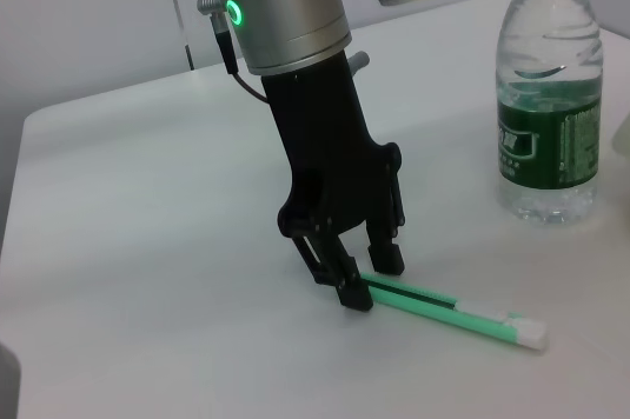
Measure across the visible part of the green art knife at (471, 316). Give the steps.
True size: about 10.1 cm
Edges: (369, 287), (545, 338)
Apparent size = sqrt((545 - 369)^2 + (338 - 287)^2) = 183 px
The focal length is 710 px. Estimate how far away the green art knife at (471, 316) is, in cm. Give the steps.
Depth = focal length * true size / apparent size = 710 * 10.1 / 183 = 39.2 cm
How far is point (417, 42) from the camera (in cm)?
79.0
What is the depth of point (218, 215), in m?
0.542
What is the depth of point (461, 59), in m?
0.728
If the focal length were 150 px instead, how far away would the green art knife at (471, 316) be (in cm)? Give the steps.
Depth = focal length * true size / apparent size = 150 * 10.1 / 183 = 8.3 cm
